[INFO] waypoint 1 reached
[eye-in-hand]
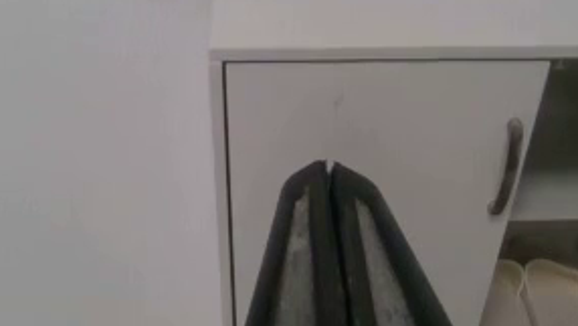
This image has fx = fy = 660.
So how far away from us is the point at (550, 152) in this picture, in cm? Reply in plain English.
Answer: I'd estimate 74.8 cm.
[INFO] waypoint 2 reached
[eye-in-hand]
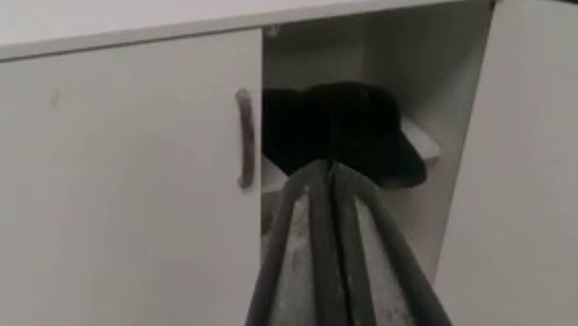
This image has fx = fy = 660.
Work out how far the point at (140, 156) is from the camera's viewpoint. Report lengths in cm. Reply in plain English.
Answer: Close to 49.5 cm.
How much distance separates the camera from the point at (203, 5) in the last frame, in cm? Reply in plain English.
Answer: 47.8 cm, roughly.
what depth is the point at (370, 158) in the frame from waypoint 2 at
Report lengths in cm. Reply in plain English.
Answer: Roughly 68.4 cm from the viewpoint.
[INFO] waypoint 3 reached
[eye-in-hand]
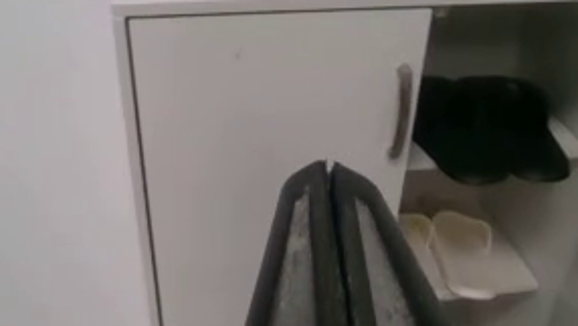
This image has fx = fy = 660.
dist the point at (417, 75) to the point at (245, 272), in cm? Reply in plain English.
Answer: Roughly 24.0 cm in a straight line.
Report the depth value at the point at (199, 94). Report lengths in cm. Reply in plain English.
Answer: I'd say 51.7 cm.
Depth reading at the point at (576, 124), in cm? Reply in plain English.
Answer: 74.6 cm from the camera.
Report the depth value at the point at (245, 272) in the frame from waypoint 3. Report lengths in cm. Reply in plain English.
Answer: Roughly 62.8 cm from the viewpoint.
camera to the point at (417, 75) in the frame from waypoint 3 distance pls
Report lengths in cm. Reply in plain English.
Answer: The camera is 55.4 cm from the point at (417, 75) in the frame from waypoint 3.
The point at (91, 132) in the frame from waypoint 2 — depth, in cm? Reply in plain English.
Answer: Depth: 47.0 cm.
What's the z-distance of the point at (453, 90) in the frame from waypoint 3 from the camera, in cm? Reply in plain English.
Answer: Approximately 77.4 cm.
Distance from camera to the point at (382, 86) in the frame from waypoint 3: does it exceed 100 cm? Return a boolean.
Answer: False
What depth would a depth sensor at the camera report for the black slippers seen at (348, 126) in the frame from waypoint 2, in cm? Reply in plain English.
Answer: Roughly 72.9 cm from the viewpoint.
